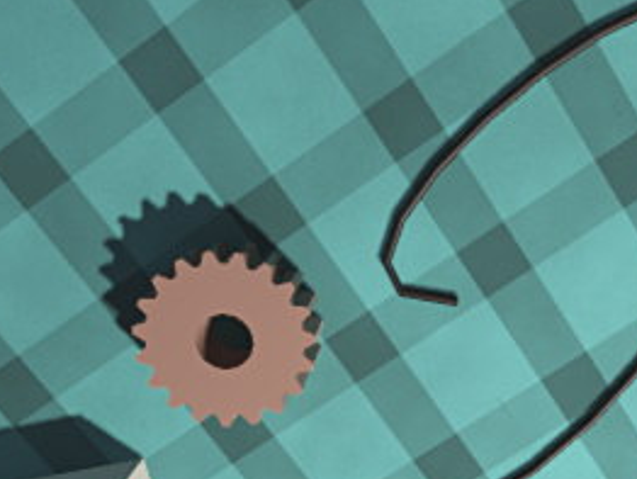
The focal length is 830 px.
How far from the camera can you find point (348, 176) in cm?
24.5

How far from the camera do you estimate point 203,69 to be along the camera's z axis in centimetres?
24.6

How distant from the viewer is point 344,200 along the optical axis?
247 millimetres

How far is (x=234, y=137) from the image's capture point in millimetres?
248

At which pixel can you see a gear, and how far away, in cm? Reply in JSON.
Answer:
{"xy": [215, 363], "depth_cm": 24.1}

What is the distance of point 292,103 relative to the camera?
24.4cm

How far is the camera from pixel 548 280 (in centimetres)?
24.3
